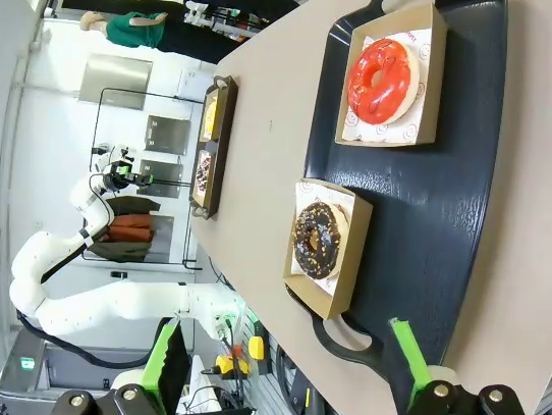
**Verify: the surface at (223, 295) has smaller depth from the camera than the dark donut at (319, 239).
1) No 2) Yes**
1) No

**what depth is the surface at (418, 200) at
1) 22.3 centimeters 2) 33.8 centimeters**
2) 33.8 centimeters

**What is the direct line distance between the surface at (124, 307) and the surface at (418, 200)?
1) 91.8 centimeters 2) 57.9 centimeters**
1) 91.8 centimeters

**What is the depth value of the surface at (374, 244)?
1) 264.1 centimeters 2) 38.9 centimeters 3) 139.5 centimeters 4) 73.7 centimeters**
2) 38.9 centimeters

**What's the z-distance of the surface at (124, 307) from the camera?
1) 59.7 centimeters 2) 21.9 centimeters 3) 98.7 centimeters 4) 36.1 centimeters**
3) 98.7 centimeters

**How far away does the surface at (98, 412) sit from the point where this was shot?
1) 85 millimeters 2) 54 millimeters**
1) 85 millimeters

